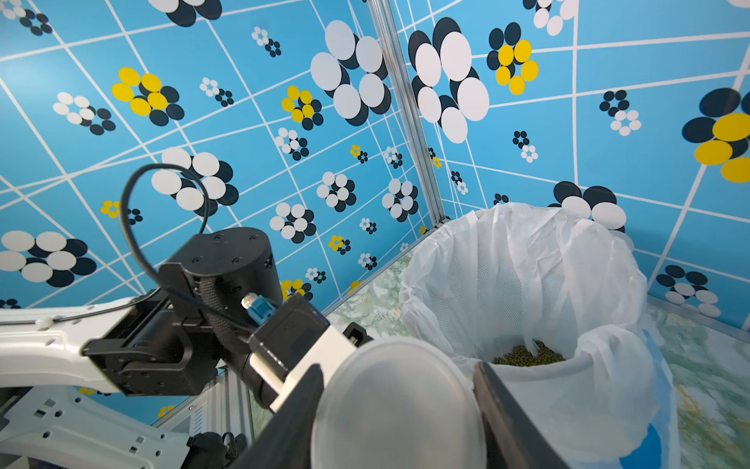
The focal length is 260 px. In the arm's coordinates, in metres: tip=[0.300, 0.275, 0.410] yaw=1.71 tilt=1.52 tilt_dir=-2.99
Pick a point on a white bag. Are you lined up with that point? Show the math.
White bag: pixel (522, 272)
Going straight down, the gripper lands at: (391, 378)
Error right in the picture ≈ 0.143 m
Error up in the picture ≈ 0.261 m
Picture right, in the arm's axes = (cos(yaw), sin(yaw)) = (cos(1.71), sin(1.71)) = (-0.139, 0.990)
Picture up, in the arm's axes = (-sin(yaw), cos(yaw)) = (-0.990, -0.139)
Move = error right × picture right + error up × picture up = 0.143 × (-0.139, 0.990) + 0.261 × (-0.990, -0.139) = (-0.278, 0.105) m
Target = tip + move = (0.300, 0.275) + (-0.278, 0.105) = (0.022, 0.380) m
Distance to move = √((-0.278)² + 0.105²) = 0.297 m
Lined up (within 0.02 m)? 0.297 ≥ 0.02, so no
